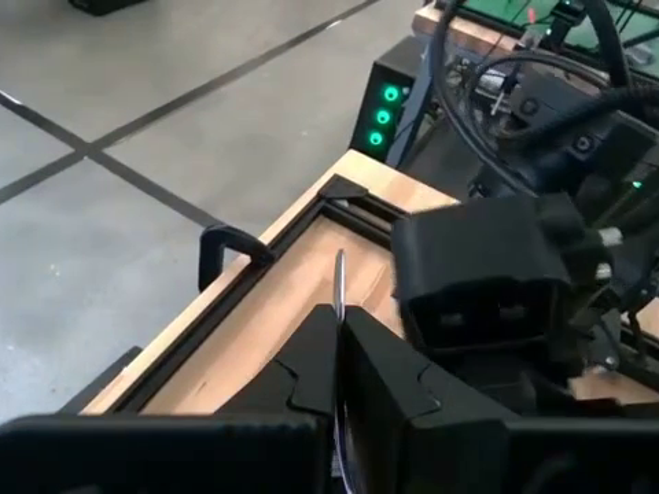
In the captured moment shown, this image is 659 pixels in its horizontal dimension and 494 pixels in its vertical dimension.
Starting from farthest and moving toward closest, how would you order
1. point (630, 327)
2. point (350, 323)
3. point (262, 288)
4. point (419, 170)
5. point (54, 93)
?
point (54, 93) → point (419, 170) → point (630, 327) → point (262, 288) → point (350, 323)

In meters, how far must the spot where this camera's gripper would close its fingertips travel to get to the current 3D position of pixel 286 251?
0.488

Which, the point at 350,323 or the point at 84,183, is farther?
the point at 84,183

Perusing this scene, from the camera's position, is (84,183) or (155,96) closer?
(84,183)

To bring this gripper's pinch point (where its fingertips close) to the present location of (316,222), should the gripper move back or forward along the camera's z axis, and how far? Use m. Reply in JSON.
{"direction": "forward", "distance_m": 0.534}

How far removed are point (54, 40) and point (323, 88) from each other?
1569 mm

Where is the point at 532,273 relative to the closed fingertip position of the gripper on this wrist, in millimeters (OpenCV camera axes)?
(76, -9, 71)

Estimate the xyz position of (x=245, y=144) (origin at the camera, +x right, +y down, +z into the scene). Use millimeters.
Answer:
(-413, -497, 2149)

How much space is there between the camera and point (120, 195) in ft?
5.810

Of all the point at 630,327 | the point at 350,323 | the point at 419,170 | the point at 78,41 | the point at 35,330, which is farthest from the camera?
the point at 78,41

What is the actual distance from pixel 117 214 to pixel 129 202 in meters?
0.082

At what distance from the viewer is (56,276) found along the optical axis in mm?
1472

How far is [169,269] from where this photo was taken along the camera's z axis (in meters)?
1.586

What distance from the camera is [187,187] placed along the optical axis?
1874 millimetres

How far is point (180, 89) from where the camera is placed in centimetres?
235.5

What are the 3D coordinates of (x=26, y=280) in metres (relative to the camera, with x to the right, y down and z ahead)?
(-1.026, 0.114, 1.440)

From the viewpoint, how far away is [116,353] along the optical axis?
4.407ft

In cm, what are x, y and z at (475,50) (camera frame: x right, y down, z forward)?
(44.7, -60.5, 139.1)

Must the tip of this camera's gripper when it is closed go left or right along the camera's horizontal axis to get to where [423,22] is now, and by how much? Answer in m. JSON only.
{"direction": "right", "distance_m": 0.286}

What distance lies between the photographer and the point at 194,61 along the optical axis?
2.581m

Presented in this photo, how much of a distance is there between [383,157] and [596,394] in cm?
164.8

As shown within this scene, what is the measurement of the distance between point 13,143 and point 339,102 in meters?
1.658

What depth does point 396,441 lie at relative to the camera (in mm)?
66

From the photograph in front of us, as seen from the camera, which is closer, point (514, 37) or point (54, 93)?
point (514, 37)

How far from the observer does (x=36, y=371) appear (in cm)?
126.3

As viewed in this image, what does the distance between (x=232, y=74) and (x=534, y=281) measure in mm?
2668

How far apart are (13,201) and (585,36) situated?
2.086 meters
